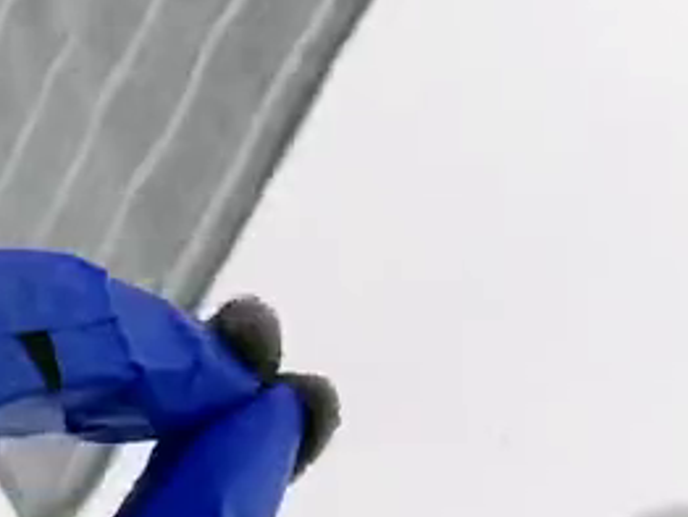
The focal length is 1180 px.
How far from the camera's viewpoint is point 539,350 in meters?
0.23

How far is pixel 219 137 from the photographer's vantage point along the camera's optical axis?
0.29m

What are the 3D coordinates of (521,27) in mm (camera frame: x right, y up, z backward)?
(36, 46, -237)

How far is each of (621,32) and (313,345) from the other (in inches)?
3.82

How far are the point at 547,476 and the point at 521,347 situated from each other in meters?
0.03

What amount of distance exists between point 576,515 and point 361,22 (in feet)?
0.39

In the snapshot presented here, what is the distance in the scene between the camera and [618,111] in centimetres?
22.1

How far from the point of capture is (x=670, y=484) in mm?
208

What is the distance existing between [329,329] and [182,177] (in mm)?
62

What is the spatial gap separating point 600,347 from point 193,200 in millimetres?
119

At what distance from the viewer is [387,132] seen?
0.849ft

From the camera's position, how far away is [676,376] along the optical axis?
0.21m

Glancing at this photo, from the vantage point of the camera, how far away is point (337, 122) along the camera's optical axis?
26.8 cm

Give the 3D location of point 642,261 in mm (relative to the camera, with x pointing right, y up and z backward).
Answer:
(55, 0, -215)

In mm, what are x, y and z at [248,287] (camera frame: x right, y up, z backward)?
(-23, -7, -283)

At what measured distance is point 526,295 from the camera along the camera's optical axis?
23.2cm

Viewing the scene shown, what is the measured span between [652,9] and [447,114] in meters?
0.05

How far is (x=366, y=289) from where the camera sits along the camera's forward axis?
0.26 m
